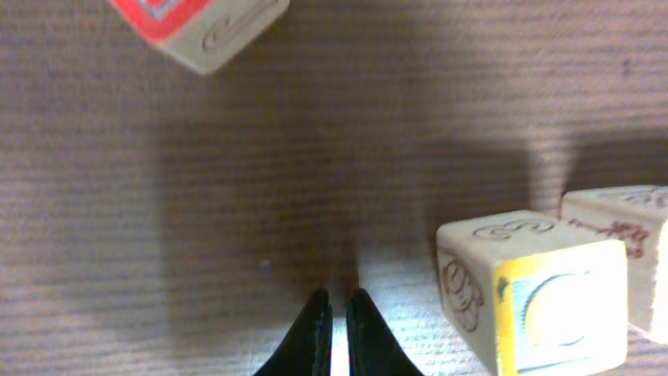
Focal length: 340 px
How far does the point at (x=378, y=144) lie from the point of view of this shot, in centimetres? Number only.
9.3
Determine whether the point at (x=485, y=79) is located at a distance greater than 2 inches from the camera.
Yes.
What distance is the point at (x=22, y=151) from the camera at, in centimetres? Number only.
8.4
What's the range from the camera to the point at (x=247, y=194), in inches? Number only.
3.6
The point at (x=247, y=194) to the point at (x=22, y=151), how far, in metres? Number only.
0.057
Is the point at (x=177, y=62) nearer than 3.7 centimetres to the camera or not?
No.
